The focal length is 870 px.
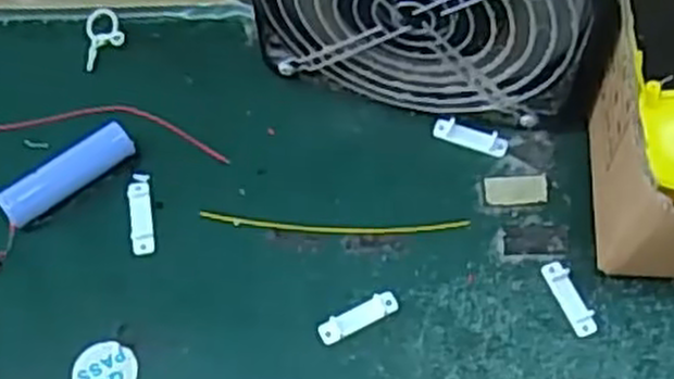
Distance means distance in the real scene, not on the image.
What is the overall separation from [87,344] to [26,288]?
4.3 centimetres

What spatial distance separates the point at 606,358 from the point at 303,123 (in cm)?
18.6

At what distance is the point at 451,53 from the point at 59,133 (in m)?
0.20

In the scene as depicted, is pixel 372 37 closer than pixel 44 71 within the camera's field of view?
Yes

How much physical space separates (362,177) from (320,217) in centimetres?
3.0

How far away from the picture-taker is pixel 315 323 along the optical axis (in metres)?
0.39

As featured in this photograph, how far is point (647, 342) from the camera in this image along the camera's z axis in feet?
1.26

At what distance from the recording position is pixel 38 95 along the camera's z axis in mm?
452

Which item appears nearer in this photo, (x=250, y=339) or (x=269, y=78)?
(x=250, y=339)

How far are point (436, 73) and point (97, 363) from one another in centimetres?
20.2

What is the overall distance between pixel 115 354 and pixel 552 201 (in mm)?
216

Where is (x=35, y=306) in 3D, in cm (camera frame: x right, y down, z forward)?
(-13.8, 5.4, 40.1)

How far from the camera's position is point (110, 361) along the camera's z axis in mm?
386

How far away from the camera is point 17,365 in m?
0.39

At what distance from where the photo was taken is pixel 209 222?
416 mm

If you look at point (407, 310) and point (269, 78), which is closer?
point (407, 310)

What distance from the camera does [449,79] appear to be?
1.335 feet

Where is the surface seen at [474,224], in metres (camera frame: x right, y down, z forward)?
(0.066, 0.017, 0.412)

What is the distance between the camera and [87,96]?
453 millimetres

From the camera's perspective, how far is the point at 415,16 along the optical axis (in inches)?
14.82

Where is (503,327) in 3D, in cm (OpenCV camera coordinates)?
(7.6, 6.3, 38.8)
